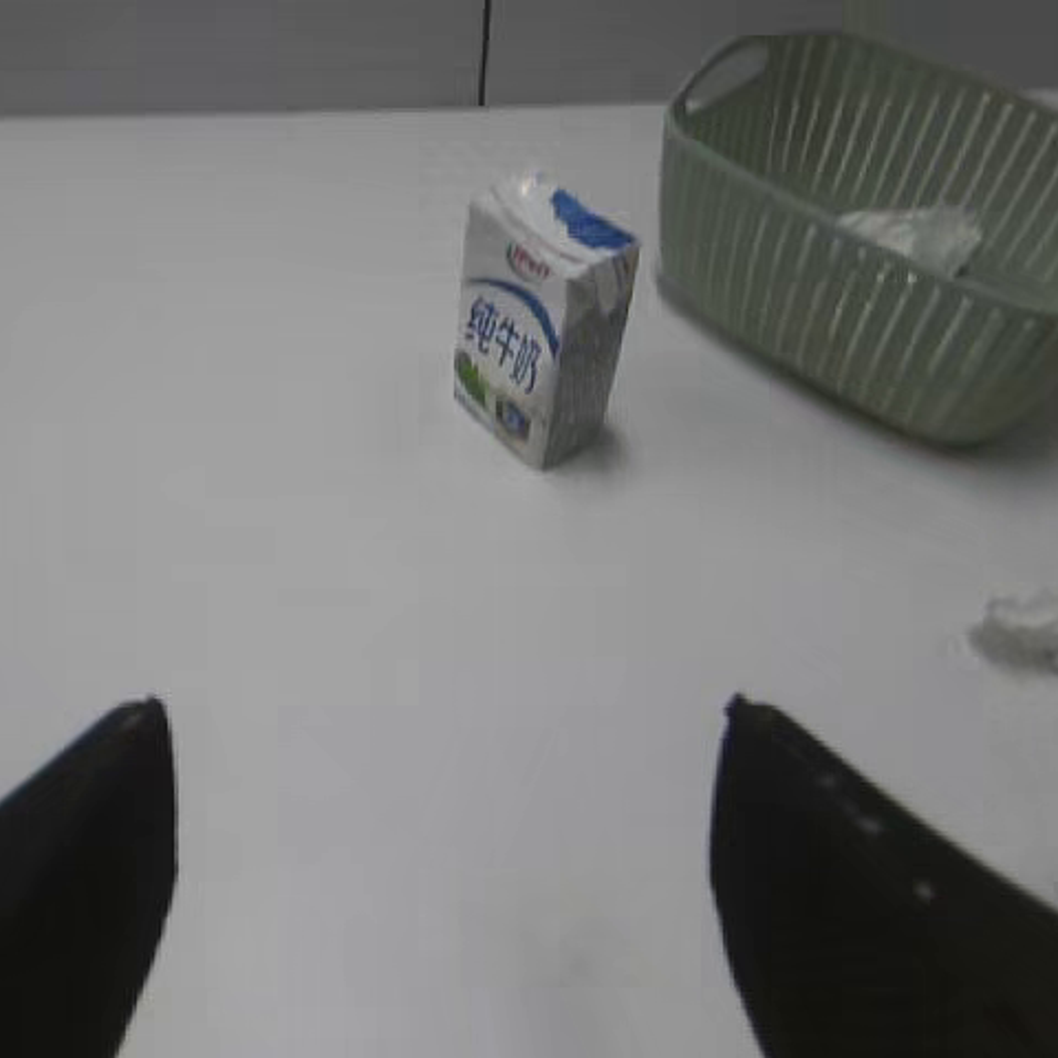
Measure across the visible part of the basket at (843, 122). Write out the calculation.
Physical size ≈ 17.1 cm
Edge pixels: (819, 387), (953, 71)
Apparent size = √((953 − 819)² + (387 − 71)²) = 343 px
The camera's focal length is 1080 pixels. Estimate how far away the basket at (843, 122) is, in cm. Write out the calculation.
Depth = focal length × physical size ÷ apparent size = 1080 × 17.1 ÷ 343 = 53.8 cm
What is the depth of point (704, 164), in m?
0.492
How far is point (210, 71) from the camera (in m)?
0.672
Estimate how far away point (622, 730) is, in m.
0.397
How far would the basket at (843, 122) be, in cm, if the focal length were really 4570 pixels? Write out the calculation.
Depth = focal length × physical size ÷ apparent size = 4570 × 17.1 ÷ 343 = 227.8 cm
